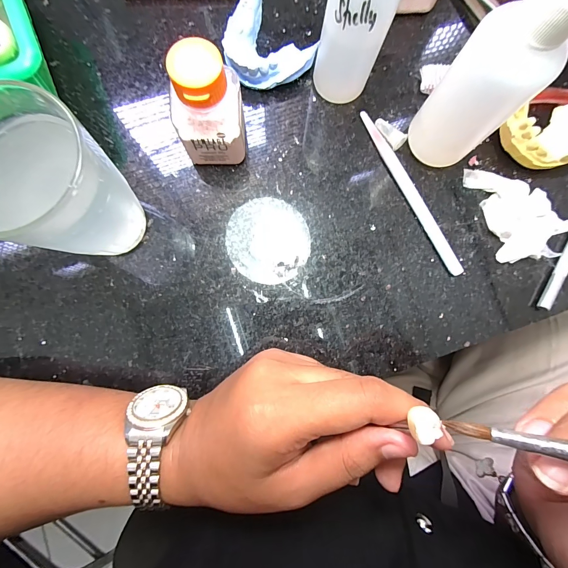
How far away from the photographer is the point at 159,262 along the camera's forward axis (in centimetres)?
21.7

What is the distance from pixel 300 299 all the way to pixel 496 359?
0.274 m

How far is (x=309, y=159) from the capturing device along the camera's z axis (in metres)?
0.229

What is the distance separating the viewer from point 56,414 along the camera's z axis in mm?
154

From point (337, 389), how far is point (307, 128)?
7.65 inches

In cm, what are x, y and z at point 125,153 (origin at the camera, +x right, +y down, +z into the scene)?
(-11.6, -9.6, 22.4)

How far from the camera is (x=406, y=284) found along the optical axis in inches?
8.77

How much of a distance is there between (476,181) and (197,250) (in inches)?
8.40

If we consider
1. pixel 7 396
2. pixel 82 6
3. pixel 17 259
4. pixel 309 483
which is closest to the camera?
pixel 309 483

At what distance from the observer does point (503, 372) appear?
13.33 inches

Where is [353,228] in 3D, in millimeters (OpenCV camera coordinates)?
(51, -41, 226)

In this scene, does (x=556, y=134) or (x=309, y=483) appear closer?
(x=309, y=483)

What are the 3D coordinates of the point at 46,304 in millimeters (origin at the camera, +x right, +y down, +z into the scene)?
(-162, 14, 209)

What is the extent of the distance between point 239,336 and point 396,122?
198 millimetres

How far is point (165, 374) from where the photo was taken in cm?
21.0

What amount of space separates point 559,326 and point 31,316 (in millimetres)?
474

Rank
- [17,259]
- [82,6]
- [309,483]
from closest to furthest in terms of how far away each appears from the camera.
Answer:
[309,483] → [17,259] → [82,6]

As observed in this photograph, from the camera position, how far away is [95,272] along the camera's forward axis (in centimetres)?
21.4

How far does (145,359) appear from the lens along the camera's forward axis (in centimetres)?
21.0

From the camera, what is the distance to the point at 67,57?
22.8 cm

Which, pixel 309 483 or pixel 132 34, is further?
pixel 132 34

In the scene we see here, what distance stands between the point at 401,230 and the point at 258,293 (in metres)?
0.115

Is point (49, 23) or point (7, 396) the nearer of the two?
point (7, 396)
